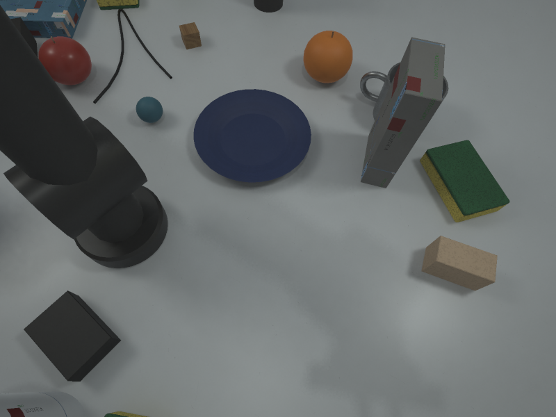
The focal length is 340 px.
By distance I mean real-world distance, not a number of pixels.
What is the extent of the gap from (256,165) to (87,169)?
254mm

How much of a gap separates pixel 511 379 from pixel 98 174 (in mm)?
509

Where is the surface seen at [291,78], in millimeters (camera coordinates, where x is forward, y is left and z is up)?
(614, -24, 233)

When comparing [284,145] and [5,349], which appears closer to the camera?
[5,349]

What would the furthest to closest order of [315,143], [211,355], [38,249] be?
[315,143] → [38,249] → [211,355]

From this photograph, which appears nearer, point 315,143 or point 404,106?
point 404,106

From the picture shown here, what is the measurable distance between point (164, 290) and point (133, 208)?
11.2 centimetres

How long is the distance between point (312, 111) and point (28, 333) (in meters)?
0.492

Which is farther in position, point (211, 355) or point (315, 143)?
point (315, 143)

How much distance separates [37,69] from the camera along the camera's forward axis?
245 millimetres

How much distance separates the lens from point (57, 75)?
21.26 inches

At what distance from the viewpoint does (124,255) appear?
418mm

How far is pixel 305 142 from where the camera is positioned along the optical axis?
529 millimetres

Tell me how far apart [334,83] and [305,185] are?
0.725 feet

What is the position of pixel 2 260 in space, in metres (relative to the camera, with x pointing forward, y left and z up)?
(0.443, 0.355, -0.067)

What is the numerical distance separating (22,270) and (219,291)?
0.252m

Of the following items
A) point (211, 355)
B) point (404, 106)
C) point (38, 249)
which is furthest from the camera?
point (38, 249)

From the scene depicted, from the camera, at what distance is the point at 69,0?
630 millimetres

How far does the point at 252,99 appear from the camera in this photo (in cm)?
56.9

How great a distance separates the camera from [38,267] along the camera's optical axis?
441mm

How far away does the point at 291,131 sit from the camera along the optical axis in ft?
1.799

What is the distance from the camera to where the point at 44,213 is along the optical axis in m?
0.302

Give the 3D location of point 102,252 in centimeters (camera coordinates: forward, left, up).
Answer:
(41.8, 21.3, -5.4)
